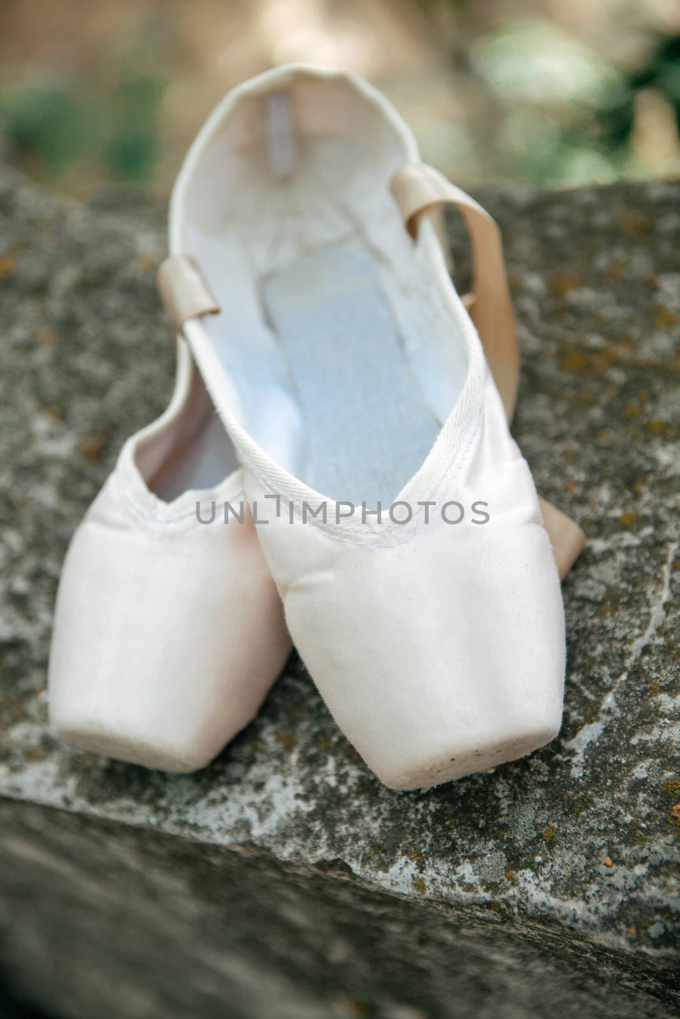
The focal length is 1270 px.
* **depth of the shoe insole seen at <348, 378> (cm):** 36.0
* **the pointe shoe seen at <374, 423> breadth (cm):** 7.3
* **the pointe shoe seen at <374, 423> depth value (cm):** 34.7
